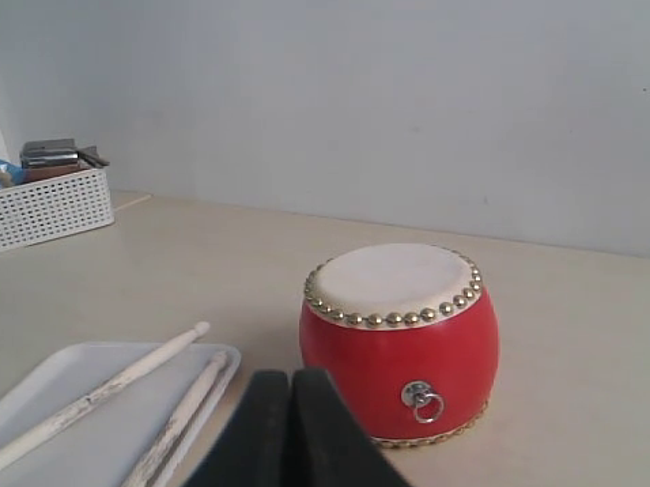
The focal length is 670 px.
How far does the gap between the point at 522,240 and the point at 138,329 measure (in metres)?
0.420

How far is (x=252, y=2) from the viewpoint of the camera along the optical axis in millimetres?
821

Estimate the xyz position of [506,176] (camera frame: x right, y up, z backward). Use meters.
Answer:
(0.191, 0.071, -0.722)

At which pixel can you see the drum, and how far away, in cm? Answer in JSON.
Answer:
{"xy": [400, 339], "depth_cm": 41.5}

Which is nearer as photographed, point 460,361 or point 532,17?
point 460,361

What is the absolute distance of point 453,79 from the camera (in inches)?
27.83

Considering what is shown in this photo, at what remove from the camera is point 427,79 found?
0.724 meters

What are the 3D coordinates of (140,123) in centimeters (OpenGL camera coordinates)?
(-29.6, 19.4, -106.1)

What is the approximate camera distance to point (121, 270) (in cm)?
82.6

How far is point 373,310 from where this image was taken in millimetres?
422

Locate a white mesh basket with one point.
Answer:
(41, 206)

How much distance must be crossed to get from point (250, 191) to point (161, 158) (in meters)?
0.195

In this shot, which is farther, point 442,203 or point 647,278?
point 442,203

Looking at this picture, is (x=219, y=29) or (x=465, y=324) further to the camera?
(x=219, y=29)

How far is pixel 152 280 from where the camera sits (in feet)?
2.565

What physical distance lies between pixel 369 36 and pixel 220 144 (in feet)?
1.021

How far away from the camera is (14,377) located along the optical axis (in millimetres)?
615

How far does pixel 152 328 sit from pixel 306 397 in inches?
23.43

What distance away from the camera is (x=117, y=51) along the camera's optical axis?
1.018m
